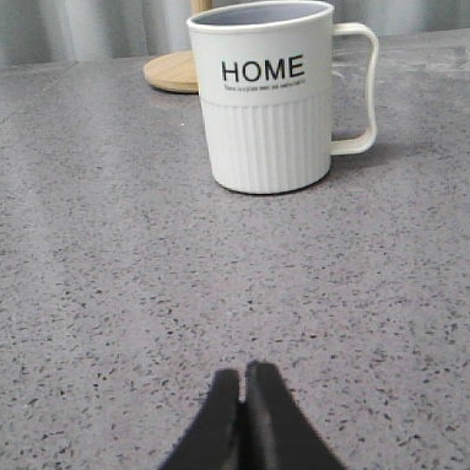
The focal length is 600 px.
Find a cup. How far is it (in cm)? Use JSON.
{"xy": [264, 59], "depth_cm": 31.8}
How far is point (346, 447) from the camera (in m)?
0.192
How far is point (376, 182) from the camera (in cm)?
36.4
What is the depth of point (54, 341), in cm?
25.3
